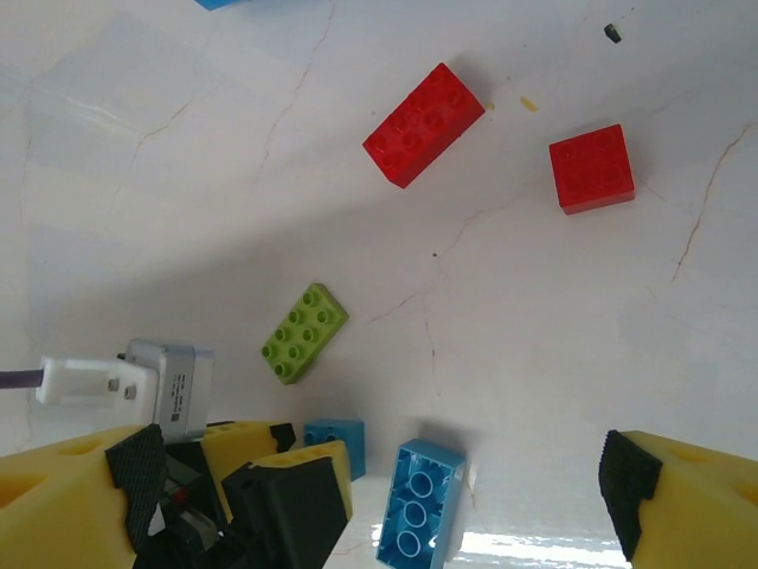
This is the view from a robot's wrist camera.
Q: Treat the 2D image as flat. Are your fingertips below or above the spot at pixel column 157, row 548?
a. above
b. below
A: a
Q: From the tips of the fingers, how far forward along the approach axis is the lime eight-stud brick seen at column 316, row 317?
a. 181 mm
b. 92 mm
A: a
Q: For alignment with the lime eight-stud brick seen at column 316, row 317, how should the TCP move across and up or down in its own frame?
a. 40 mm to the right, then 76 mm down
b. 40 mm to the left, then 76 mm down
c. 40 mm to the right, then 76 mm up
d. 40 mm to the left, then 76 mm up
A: b
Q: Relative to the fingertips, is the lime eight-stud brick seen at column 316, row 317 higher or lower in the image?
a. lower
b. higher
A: b
